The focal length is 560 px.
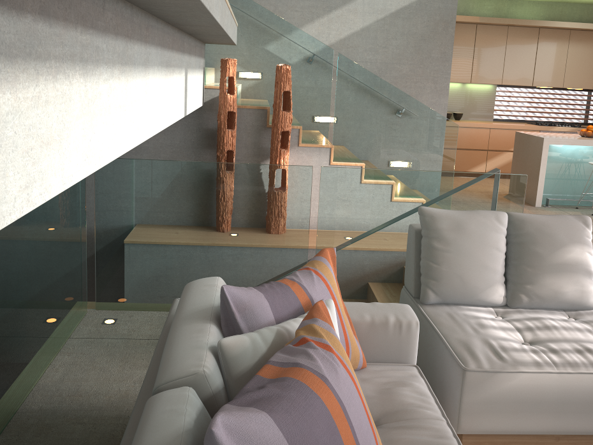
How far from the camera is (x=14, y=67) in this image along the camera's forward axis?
1.14 meters

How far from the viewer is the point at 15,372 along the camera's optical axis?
2539 mm

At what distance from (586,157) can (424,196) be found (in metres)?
4.87

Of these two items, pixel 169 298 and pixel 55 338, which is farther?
pixel 169 298

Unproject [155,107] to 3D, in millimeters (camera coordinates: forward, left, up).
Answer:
(2771, 702, 574)

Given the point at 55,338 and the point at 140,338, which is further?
the point at 140,338

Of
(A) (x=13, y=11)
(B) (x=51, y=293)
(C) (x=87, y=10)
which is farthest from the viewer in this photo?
(B) (x=51, y=293)

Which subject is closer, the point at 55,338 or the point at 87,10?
the point at 87,10

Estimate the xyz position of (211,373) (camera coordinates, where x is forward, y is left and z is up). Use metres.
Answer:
(1.54, 0.23, -0.40)

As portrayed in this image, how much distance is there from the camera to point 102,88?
5.88 feet

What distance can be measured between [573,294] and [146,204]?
8.06 ft

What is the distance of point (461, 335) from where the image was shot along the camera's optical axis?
2626 mm

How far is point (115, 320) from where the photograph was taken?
11.5 ft

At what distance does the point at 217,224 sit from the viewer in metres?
3.54

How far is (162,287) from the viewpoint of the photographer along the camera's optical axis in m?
3.62

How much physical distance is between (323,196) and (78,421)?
1.82 metres

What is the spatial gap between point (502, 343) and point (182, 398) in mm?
1665

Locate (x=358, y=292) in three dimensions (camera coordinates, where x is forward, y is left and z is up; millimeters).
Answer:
(3722, -404, -450)

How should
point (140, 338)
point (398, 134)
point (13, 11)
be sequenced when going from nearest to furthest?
1. point (13, 11)
2. point (140, 338)
3. point (398, 134)

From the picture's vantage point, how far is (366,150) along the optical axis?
5630 mm

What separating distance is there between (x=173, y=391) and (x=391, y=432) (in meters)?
0.82

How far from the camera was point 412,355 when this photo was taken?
2.37 meters

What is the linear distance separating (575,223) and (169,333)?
2276 mm
